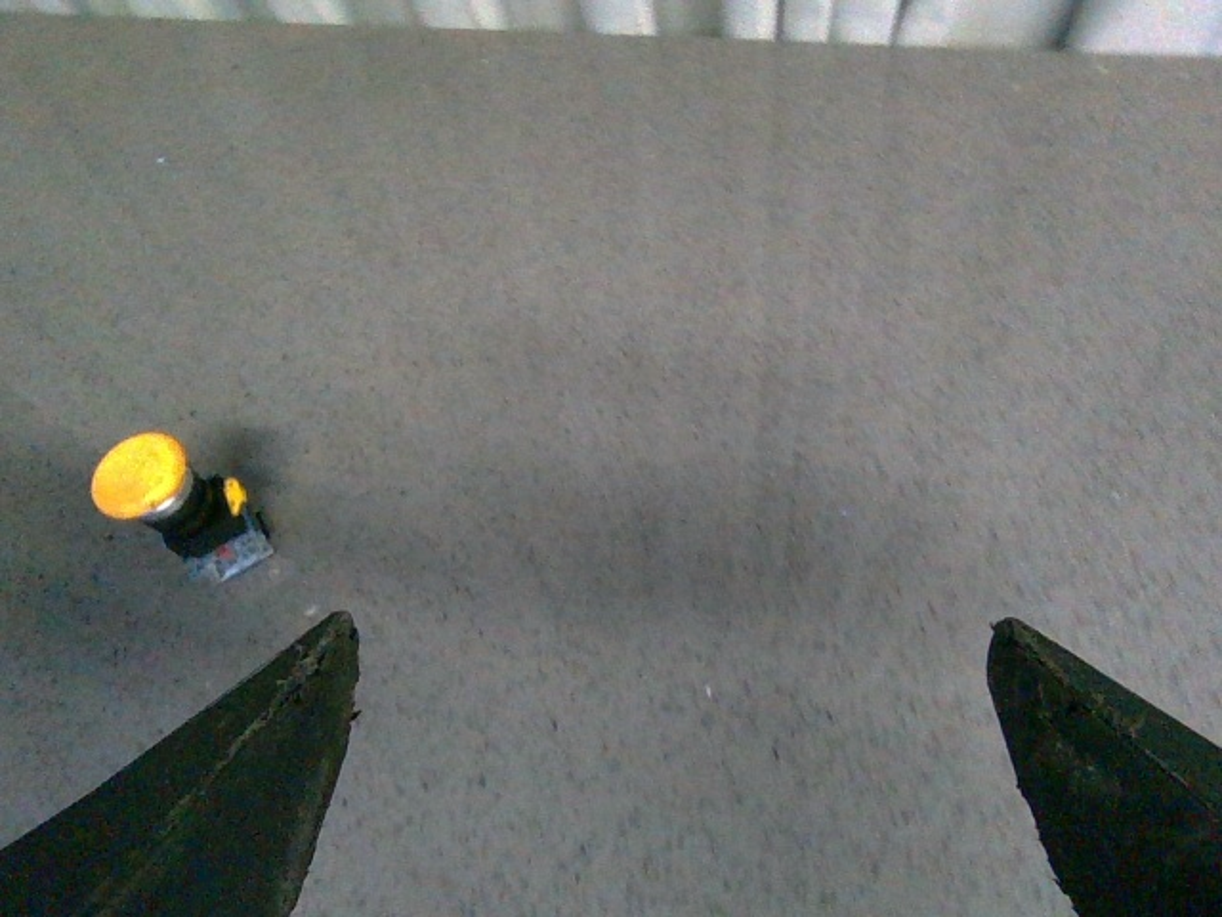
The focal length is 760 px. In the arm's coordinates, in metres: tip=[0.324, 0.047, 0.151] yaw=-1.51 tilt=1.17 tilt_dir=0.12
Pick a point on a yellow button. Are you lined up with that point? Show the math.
Yellow button: at (142, 472)
Spot straight below the gripper: (705, 882)
Error right in the picture ≈ -0.213 m
Error up in the picture ≈ 0.132 m
Picture right, in the arm's axes = (cos(yaw), sin(yaw)) = (cos(-1.51), sin(-1.51)) = (0.061, -0.998)
Picture up, in the arm's axes = (-sin(yaw), cos(yaw)) = (0.998, 0.061)
Move = error right * picture right + error up * picture up = -0.213 * (0.061, -0.998) + 0.132 * (0.998, 0.061) = (0.119, 0.221) m
Goal = tip + move = (0.324, 0.047) + (0.119, 0.221) = (0.443, 0.268) m
Length of the move = sqrt(0.119^2 + 0.221^2) = 0.251 m
Lined up (within 0.02 m)? 0.251 >= 0.02, so no
